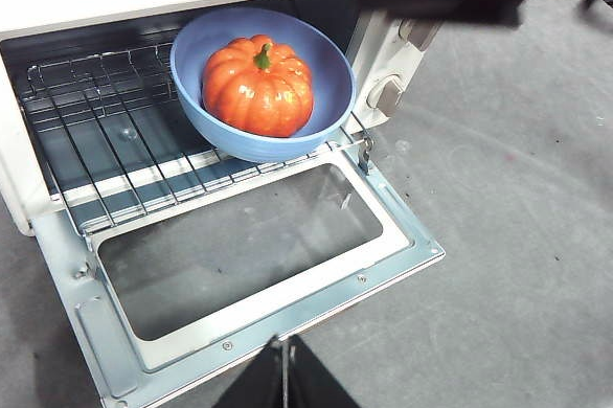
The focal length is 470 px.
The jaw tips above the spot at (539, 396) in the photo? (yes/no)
Yes.

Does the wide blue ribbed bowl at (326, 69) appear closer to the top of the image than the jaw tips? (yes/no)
Yes.

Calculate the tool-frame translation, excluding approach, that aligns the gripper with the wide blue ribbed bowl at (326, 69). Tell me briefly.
You'd move 0.032 m right and 0.063 m up.

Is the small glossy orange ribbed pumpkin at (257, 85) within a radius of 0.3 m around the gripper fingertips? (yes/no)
yes

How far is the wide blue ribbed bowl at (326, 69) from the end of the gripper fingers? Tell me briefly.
Distance is 0.307 m.

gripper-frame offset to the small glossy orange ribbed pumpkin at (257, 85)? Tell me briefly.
Shift 0.021 m left, 0.054 m up and 0.241 m forward.

